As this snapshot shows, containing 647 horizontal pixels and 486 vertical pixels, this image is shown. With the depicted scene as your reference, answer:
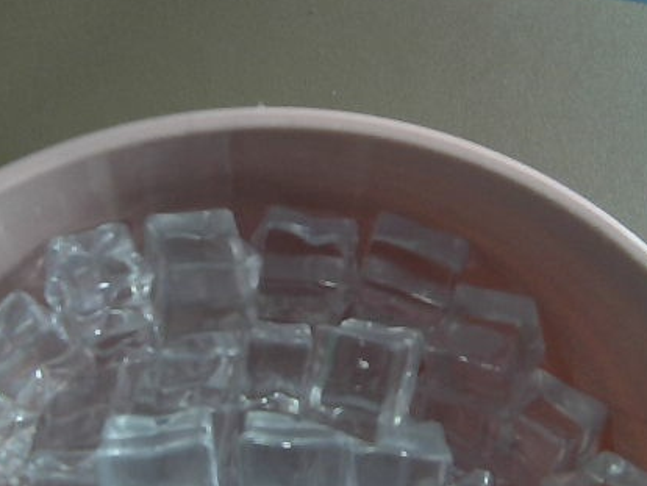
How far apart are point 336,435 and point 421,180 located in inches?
2.45

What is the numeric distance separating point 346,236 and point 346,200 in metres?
0.011

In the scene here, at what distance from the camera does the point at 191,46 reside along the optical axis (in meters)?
0.216

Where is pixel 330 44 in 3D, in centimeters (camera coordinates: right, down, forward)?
(0.2, -6.0, 21.9)

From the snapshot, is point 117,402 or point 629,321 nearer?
point 629,321

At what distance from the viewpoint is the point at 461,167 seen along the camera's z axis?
0.127 m

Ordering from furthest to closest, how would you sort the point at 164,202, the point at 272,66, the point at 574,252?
1. the point at 272,66
2. the point at 164,202
3. the point at 574,252

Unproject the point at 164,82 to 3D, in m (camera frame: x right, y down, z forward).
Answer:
(-0.048, -0.048, 0.216)

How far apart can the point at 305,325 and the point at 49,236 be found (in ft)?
0.197

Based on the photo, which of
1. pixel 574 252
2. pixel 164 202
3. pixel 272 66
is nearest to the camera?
pixel 574 252

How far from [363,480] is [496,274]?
0.056 m

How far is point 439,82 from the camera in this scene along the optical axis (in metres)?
0.222

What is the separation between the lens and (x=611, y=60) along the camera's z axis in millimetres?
226

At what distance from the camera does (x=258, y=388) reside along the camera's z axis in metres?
0.166

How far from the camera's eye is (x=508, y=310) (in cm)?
17.4

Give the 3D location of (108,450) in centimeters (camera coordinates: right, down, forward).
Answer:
(-4.7, 4.6, 15.9)

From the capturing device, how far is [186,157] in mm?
133

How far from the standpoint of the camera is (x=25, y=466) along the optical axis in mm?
168

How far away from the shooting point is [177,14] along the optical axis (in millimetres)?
216

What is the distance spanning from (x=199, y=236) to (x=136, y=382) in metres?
0.036

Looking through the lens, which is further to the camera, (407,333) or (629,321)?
(407,333)

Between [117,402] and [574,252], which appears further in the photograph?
[117,402]

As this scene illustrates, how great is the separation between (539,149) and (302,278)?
98 mm
